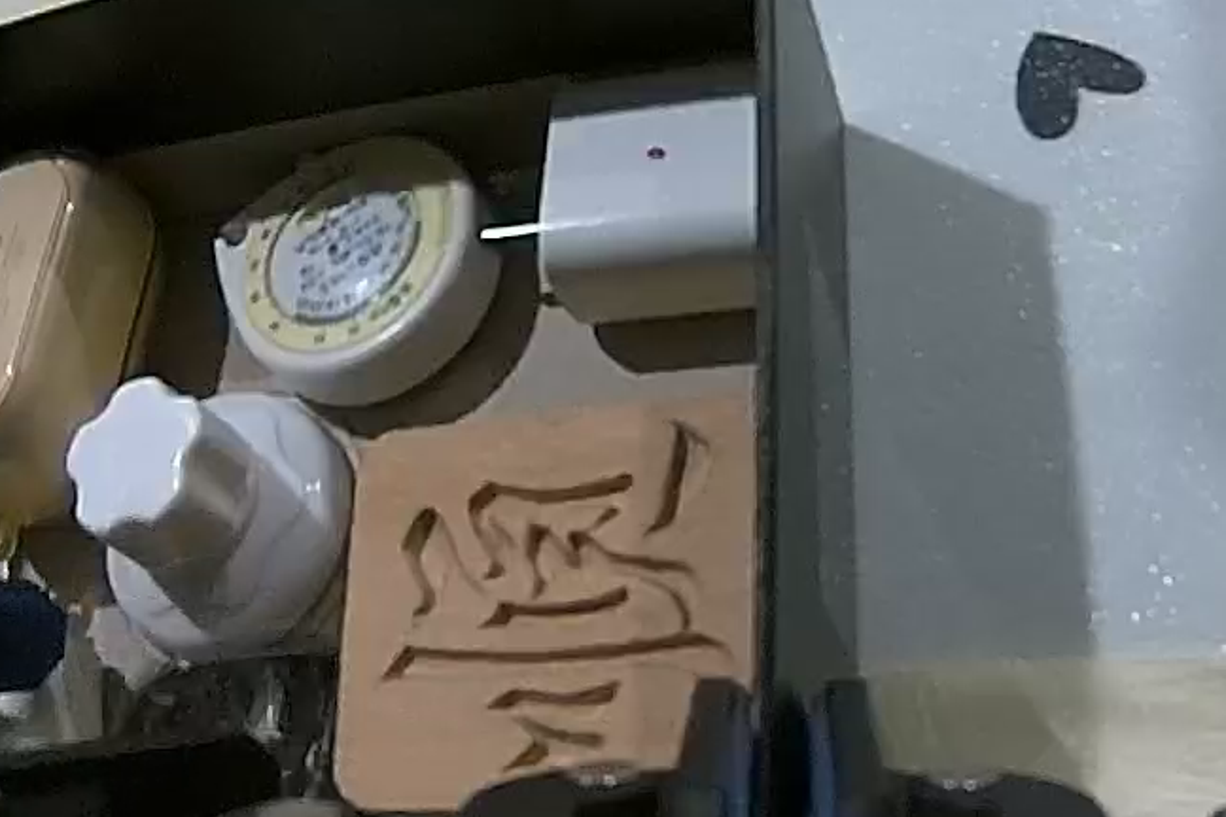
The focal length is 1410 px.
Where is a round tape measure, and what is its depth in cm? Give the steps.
Position in the image: (356, 273)
Opposite edges: (255, 356), (474, 187)
Apparent size = √((474 - 255)² + (356 - 187)²) = 277 px
Physical size ≈ 5.2 cm
Distance = focal length · physical size / apparent size = 1410 · 5.2 / 277 = 26.5 cm
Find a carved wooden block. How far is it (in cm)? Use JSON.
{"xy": [545, 572], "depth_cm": 21.6}
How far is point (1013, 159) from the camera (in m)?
0.26
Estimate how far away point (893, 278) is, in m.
0.25
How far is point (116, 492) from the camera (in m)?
0.22
